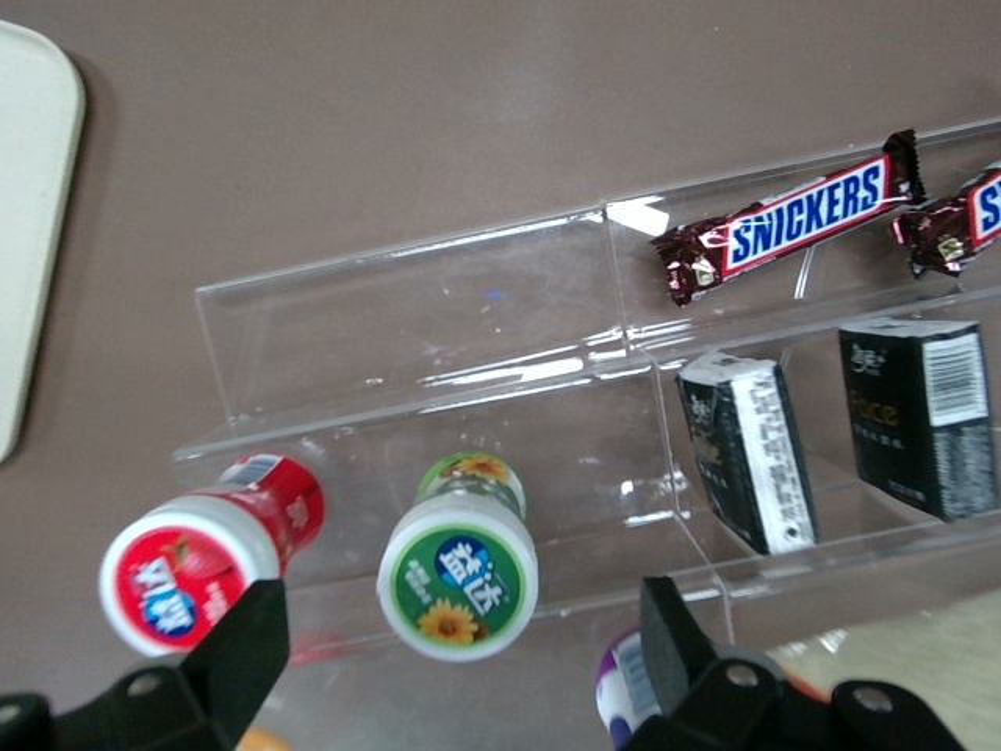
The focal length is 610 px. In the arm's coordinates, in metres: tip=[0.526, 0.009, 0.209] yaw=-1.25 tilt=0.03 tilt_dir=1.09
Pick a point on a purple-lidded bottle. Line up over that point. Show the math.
Purple-lidded bottle: at (624, 690)
Where the gripper would land: (481, 522)
Error right in the picture ≈ 0.047 m
Error up in the picture ≈ -0.057 m
Picture right, in the arm's axes = (cos(yaw), sin(yaw)) = (cos(-1.25), sin(-1.25)) = (0.315, -0.949)
Picture up, in the arm's axes = (-sin(yaw), cos(yaw)) = (0.949, 0.315)
Move = error right · picture right + error up · picture up = 0.047 · (0.315, -0.949) + (-0.057) · (0.949, 0.315) = (-0.039, -0.063) m
Target = tip + move = (0.526, 0.009) + (-0.039, -0.063) = (0.487, -0.054) m
Length of the move = √((-0.039)² + (-0.063)²) = 0.074 m
Lined up already (within 0.02 m)? 0.074 ≥ 0.02, so no
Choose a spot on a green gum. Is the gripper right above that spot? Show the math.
Green gum: at (460, 576)
Where the gripper would land: (481, 522)
Error right in the picture ≈ -0.007 m
Error up in the picture ≈ -0.019 m
Picture right, in the arm's axes = (cos(yaw), sin(yaw)) = (cos(-1.25), sin(-1.25)) = (0.315, -0.949)
Picture up, in the arm's axes = (-sin(yaw), cos(yaw)) = (0.949, 0.315)
Move = error right · picture right + error up · picture up = -0.007 · (0.315, -0.949) + (-0.019) · (0.949, 0.315) = (-0.020, 0.001) m
Target = tip + move = (0.526, 0.009) + (-0.020, 0.001) = (0.506, 0.010) m
Length of the move = √((-0.020)² + 0.001²) = 0.02002 m
Lined up (within 0.02 m)? 0.02002 ≥ 0.02, so no
